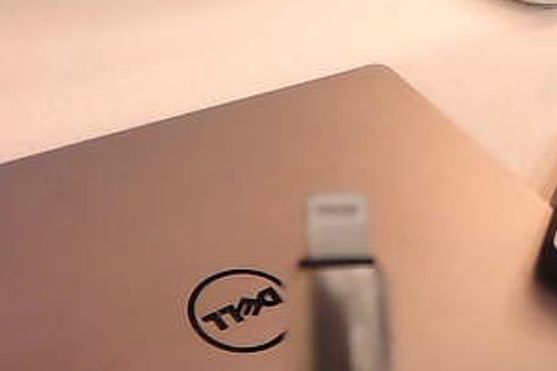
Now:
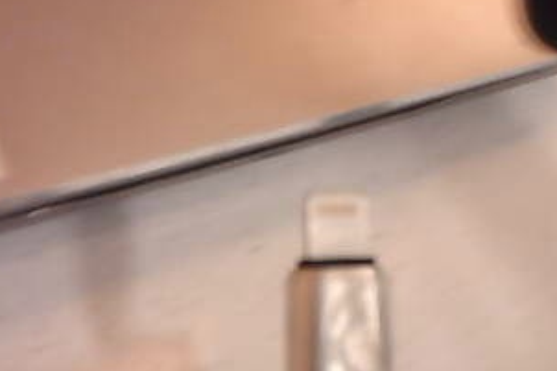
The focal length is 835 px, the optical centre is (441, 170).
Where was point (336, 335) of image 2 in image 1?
moved
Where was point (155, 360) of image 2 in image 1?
out of view
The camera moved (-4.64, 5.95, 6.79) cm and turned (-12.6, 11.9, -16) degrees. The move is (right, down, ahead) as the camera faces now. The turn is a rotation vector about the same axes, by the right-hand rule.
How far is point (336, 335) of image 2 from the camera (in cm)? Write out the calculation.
Same point in image 1: it moved, so can't triangulate
Estimated depth ≈ 9.5 cm
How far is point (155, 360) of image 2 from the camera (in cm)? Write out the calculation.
Same point in image 1: out of view, so can't triangulate
Estimated depth ≈ 18.0 cm
